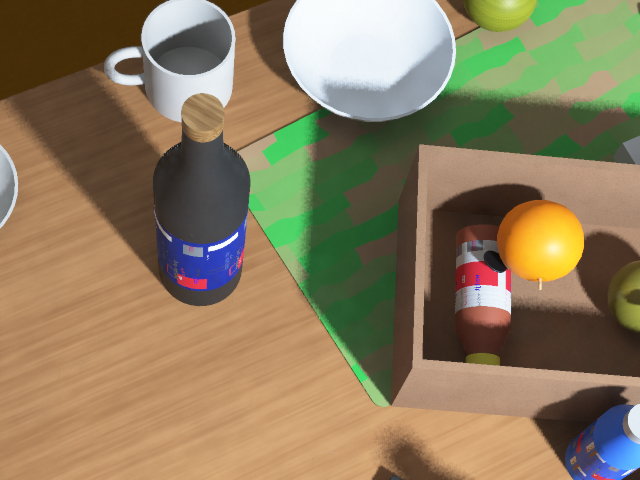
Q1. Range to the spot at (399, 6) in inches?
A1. 49.6 in

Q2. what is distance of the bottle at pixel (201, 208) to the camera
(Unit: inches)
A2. 37.9 in

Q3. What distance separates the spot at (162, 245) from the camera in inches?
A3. 41.5 in

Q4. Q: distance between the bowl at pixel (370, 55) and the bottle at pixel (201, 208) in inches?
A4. 14.2 in

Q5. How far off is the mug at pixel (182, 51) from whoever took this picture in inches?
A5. 48.8 in

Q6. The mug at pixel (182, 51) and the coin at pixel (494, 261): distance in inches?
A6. 14.6 in

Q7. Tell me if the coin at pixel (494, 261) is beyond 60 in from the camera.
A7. No

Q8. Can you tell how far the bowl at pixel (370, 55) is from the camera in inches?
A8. 49.4 in

